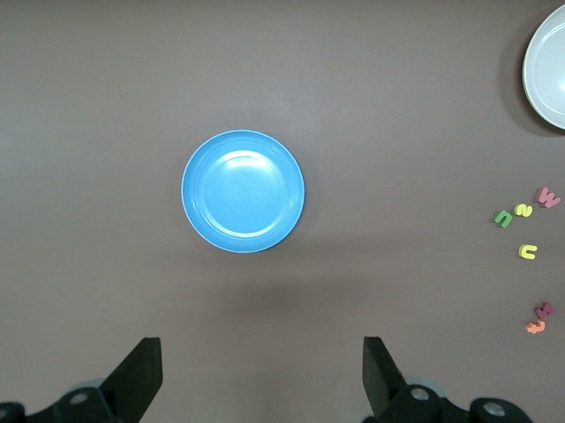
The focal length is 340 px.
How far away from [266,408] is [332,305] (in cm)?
23.0

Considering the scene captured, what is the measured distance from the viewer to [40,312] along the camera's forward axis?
0.602m

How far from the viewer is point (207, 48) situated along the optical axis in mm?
541

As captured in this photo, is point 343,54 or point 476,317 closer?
point 343,54

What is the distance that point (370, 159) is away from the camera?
0.560 m

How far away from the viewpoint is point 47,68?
54.8 centimetres

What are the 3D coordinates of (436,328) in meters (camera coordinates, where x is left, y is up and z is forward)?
(-0.265, -0.198, 0.595)

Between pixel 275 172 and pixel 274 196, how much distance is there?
0.039 meters

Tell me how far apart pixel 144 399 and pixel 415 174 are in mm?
527

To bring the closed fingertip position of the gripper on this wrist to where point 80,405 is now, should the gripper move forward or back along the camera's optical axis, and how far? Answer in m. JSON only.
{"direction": "back", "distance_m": 0.064}

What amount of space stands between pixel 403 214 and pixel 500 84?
0.257 m

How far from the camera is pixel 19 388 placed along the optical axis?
0.621m

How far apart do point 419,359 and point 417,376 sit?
0.034 metres

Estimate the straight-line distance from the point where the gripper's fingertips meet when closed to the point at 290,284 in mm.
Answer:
429

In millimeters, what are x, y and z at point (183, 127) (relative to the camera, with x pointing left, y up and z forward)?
(167, 144, 557)

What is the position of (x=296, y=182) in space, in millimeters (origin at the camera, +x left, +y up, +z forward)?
(-18, 52, 550)

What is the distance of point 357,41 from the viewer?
1.759ft

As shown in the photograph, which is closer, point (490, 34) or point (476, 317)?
point (490, 34)

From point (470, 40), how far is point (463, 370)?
1.828 ft

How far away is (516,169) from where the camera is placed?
1.835ft

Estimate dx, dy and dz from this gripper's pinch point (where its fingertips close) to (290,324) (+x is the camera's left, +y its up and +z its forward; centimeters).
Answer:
(-2.0, -12.9, 43.4)

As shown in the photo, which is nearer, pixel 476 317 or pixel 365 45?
pixel 365 45

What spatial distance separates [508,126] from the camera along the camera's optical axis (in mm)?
550

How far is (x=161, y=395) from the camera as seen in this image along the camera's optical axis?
0.620 meters

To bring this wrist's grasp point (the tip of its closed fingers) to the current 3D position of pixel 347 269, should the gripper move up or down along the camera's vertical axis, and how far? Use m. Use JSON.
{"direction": "down", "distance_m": 0.030}
